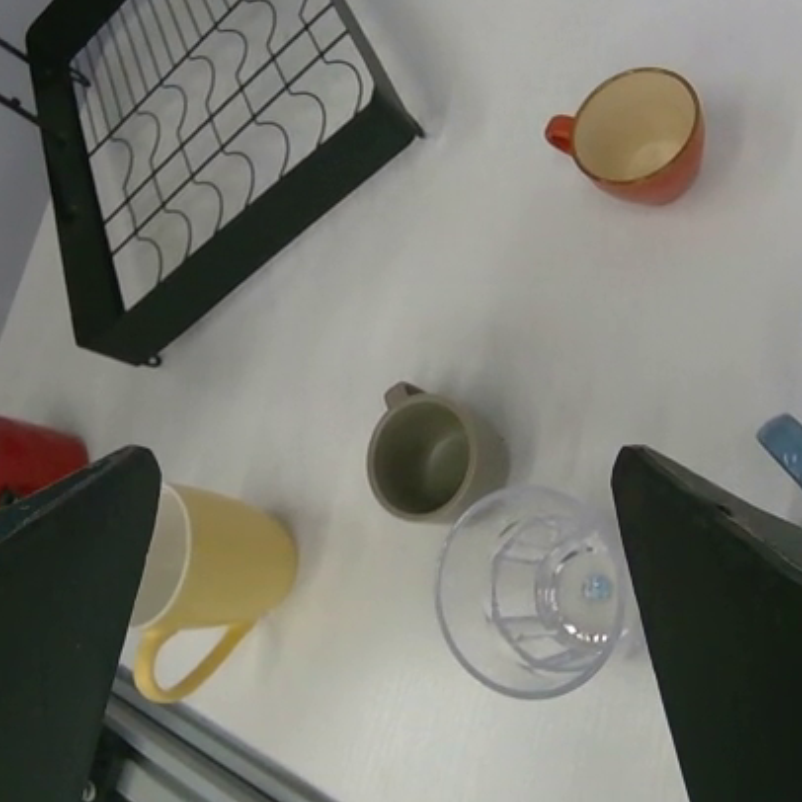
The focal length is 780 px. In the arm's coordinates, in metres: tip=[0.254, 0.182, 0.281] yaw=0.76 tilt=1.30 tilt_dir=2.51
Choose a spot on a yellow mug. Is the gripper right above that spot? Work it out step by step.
Yellow mug: at (220, 565)
Going straight down, the gripper lands at: (697, 578)
Offset right in the picture: about -0.233 m
Offset up in the picture: about 0.013 m
Picture right, in the arm's axes = (cos(yaw), sin(yaw)) = (cos(0.76), sin(0.76)) = (0.725, 0.689)
Picture up, in the arm's axes = (-sin(yaw), cos(yaw)) = (-0.689, 0.725)
Move = offset right * picture right + offset up * picture up = -0.233 * (0.725, 0.689) + 0.013 * (-0.689, 0.725) = (-0.178, -0.151) m
New position = tip + move = (0.254, 0.182) + (-0.178, -0.151) = (0.076, 0.031) m
Length of the move = sqrt((-0.178)^2 + (-0.151)^2) = 0.233 m
Lined up (within 0.02 m)? 0.233 >= 0.02, so no
